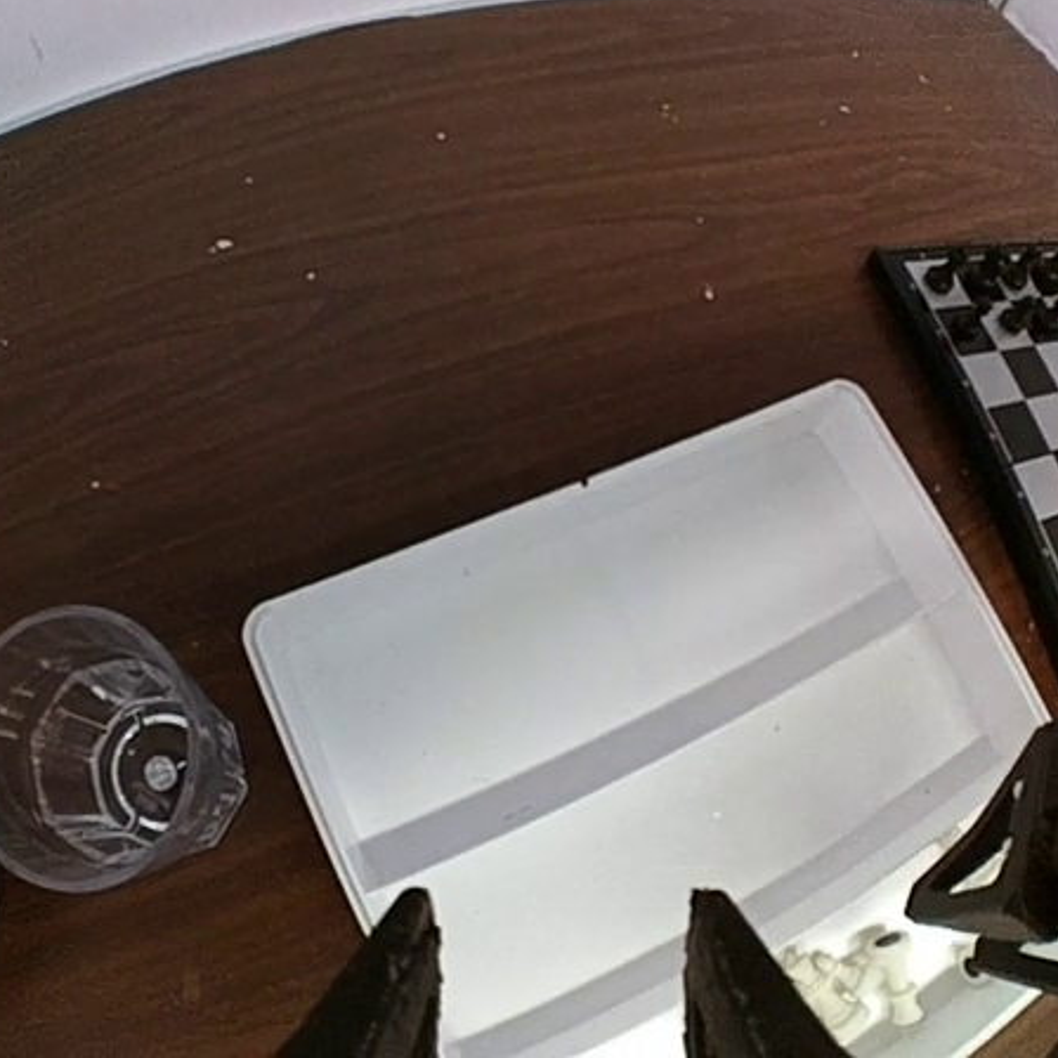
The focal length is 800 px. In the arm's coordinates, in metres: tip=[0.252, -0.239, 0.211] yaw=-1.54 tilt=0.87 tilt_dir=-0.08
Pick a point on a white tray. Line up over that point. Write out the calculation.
White tray: at (721, 667)
Spot straight below the gripper: (493, 886)
Error right in the picture ≈ 0.089 m
Error up in the picture ≈ 0.086 m
Picture right, in the arm's axes = (cos(yaw), sin(yaw)) = (cos(-1.54), sin(-1.54)) = (0.031, -1.000)
Picture up, in the arm's axes = (-sin(yaw), cos(yaw)) = (1.000, 0.031)
Move = error right × picture right + error up × picture up = 0.089 × (0.031, -1.000) + 0.086 × (1.000, 0.031) = (0.089, -0.086) m
Target = tip + move = (0.252, -0.239) + (0.089, -0.086) = (0.341, -0.325) m
Length of the move = √(0.089² + (-0.086)²) = 0.124 m
Already lined up (within 0.02 m)? 0.124 ≥ 0.02, so no
